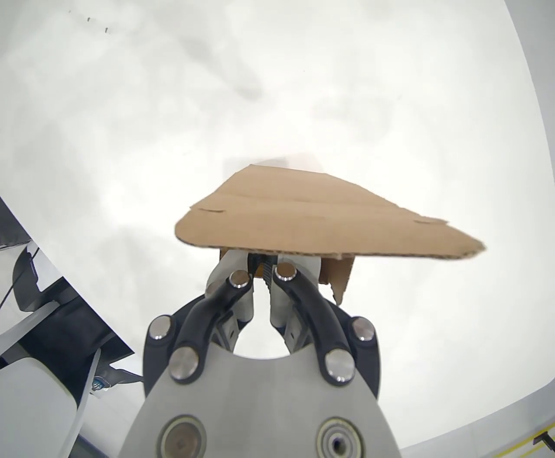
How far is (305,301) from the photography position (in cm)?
7.4

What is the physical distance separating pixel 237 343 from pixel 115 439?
2025mm

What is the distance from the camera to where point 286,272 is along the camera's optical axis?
0.084 metres

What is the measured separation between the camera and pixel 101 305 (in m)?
0.295

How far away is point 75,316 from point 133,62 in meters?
0.713

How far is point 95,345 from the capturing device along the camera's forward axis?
1.981ft

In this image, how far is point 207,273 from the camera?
0.263 m

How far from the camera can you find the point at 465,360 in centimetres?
28.1

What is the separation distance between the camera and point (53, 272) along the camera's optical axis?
0.561 meters

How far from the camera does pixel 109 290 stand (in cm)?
28.5

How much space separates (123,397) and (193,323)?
5.762ft

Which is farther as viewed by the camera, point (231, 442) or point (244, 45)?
point (244, 45)

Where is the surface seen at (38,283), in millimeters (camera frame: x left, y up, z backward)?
(658, -181, -575)

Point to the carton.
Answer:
(312, 217)

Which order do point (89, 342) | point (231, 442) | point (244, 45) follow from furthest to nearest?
1. point (89, 342)
2. point (244, 45)
3. point (231, 442)

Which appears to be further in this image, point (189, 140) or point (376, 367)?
point (189, 140)

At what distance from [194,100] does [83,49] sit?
0.125m

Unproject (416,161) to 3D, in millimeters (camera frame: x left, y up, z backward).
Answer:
(-155, 62, -203)
